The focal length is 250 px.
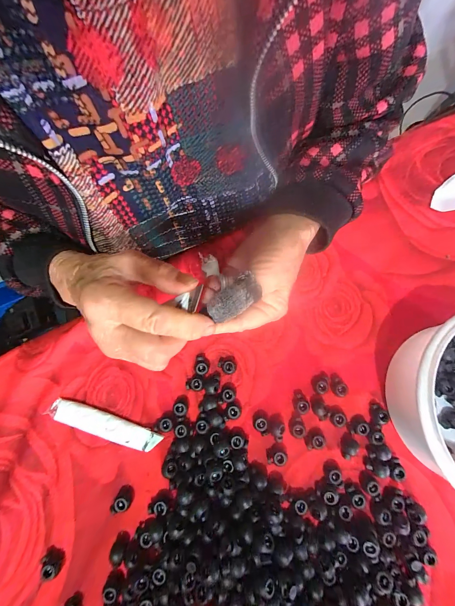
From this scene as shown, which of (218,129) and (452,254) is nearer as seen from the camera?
(218,129)

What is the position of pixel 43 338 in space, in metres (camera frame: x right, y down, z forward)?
(-0.192, 0.037, 0.263)

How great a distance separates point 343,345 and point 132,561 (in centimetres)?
27.7

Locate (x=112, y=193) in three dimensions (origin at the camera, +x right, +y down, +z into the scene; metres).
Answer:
(-0.087, -0.083, 0.190)

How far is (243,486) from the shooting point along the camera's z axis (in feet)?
0.757

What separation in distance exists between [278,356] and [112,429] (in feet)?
0.590

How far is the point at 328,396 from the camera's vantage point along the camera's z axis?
258mm

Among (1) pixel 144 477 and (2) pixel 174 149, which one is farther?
(1) pixel 144 477

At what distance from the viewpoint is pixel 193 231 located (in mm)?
264

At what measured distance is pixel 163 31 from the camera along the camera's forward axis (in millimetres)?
126

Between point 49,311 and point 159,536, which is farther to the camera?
point 49,311

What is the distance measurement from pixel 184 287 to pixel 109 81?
0.119 meters

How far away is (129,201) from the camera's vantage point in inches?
7.99

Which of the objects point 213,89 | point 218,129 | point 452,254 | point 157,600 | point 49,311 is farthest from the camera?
point 49,311

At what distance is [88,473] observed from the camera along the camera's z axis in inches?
9.45

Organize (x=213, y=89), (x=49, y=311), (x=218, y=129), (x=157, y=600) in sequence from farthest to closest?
(x=49, y=311) → (x=157, y=600) → (x=218, y=129) → (x=213, y=89)

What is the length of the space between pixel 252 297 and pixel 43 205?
0.181m

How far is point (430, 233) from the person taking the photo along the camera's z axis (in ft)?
0.972

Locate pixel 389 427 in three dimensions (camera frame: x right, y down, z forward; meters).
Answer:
(0.162, 0.125, 0.252)

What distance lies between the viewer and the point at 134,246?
24.4 cm

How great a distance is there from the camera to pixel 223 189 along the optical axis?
0.737 feet

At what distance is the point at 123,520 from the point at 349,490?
0.211 metres

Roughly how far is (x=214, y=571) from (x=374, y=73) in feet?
1.355
